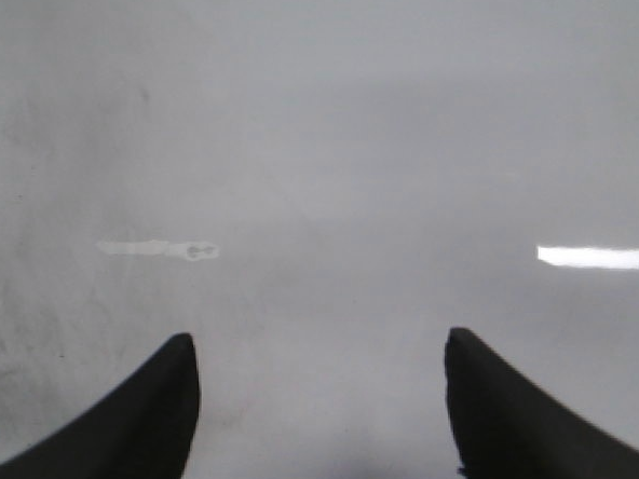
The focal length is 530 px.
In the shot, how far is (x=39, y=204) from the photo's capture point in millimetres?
288

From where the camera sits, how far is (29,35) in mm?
279

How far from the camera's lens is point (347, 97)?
231 mm

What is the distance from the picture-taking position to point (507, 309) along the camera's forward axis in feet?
0.72

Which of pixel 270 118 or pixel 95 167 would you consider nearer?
pixel 270 118

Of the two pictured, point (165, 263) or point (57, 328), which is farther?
point (57, 328)

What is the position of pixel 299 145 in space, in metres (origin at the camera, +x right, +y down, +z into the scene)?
(-0.009, -0.043, 0.240)

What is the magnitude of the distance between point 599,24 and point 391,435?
0.19 metres

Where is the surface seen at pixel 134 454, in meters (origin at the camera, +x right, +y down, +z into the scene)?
(-0.027, 0.031, 0.078)

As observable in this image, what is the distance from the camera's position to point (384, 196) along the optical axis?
0.754ft

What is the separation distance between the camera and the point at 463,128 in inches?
8.56

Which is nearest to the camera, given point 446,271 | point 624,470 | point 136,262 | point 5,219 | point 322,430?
point 624,470

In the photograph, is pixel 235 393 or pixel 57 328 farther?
pixel 57 328

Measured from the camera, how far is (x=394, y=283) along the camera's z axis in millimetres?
233

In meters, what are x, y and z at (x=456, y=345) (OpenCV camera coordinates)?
(0.027, 0.021, 0.106)

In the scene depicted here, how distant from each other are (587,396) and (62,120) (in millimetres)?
280

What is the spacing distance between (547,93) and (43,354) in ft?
0.93

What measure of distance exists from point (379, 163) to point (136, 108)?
5.00 inches

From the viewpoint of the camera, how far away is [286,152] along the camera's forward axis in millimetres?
242

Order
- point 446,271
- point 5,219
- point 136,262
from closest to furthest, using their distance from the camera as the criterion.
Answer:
1. point 446,271
2. point 136,262
3. point 5,219

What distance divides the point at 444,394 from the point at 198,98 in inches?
7.62

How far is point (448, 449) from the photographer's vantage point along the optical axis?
0.763 feet

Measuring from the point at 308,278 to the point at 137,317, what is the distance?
96 mm
